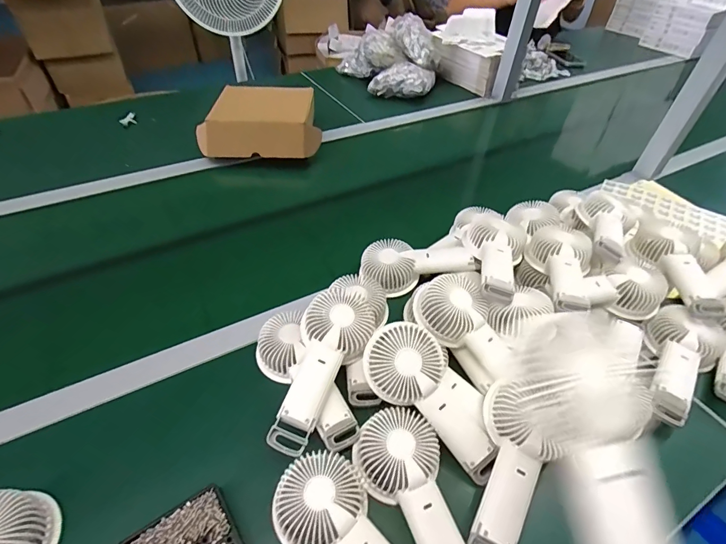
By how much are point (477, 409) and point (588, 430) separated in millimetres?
199

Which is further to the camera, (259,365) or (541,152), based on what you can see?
(541,152)

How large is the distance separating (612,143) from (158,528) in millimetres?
2105

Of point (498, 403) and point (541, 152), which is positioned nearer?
point (498, 403)

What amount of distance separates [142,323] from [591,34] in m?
1.952

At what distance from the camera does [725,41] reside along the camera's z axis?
25.10 inches

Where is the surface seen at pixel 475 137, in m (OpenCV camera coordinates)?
(0.323, -0.385, 1.123)

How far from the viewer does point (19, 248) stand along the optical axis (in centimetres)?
71.0

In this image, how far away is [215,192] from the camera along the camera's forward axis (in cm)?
83.7

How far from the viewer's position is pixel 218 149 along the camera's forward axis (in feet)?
2.670

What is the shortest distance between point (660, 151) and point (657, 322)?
439 mm

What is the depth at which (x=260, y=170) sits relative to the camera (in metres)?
0.845

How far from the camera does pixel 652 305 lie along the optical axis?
0.533m

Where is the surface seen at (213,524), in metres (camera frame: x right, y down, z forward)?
(-0.135, 0.229, 0.356)

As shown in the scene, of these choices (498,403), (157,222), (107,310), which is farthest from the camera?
(157,222)

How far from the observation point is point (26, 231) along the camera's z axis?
2.269 feet

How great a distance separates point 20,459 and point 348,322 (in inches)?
14.23

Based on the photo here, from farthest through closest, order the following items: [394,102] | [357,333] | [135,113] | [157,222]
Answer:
[394,102] > [135,113] > [157,222] > [357,333]

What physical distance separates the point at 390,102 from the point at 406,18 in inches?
8.24

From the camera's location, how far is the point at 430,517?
1.171ft

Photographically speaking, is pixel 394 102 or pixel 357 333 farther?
pixel 394 102

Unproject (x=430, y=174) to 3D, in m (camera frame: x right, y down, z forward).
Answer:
(0.185, -0.269, 1.081)

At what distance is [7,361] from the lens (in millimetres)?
570
